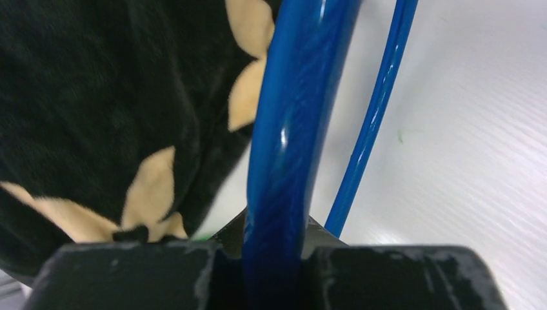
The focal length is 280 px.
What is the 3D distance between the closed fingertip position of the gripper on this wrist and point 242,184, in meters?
0.13

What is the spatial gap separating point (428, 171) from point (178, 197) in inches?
8.02

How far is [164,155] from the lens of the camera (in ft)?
0.70

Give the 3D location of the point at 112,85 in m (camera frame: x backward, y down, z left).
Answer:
(-0.171, -0.044, 0.103)

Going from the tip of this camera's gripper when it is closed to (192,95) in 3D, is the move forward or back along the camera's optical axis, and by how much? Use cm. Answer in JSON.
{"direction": "forward", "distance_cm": 6.2}

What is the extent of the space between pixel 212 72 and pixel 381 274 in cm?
21.1

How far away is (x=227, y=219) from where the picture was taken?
0.29 metres

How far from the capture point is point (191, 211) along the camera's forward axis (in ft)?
0.94

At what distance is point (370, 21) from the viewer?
8.61 inches

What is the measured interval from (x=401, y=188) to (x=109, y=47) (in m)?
0.21

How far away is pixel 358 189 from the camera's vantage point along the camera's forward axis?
0.22 meters

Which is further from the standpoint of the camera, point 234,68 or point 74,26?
point 234,68

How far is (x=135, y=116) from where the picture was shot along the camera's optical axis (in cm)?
18.8

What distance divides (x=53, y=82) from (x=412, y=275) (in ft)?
0.66

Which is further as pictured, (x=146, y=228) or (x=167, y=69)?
(x=146, y=228)

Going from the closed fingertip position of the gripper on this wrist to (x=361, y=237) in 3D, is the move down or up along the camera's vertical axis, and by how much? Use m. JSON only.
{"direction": "down", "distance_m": 0.046}

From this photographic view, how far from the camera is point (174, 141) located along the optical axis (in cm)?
21.5

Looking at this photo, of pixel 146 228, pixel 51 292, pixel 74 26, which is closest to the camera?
pixel 51 292

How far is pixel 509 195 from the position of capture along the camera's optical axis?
0.576 ft

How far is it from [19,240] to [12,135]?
7.9 cm

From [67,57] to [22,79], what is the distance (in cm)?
2.9

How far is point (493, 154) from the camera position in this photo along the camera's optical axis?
18.0 centimetres

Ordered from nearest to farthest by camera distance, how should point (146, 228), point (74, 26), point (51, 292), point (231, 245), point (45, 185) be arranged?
point (51, 292)
point (231, 245)
point (74, 26)
point (45, 185)
point (146, 228)

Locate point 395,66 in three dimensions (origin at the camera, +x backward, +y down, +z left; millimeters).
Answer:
(-197, -64, -83)

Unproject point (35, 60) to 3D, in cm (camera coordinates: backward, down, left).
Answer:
(-15.4, -5.3, 13.5)

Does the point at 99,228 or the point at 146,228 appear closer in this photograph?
the point at 99,228

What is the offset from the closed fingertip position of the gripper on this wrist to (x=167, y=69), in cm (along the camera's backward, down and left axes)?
(-3.5, -7.6, 7.1)
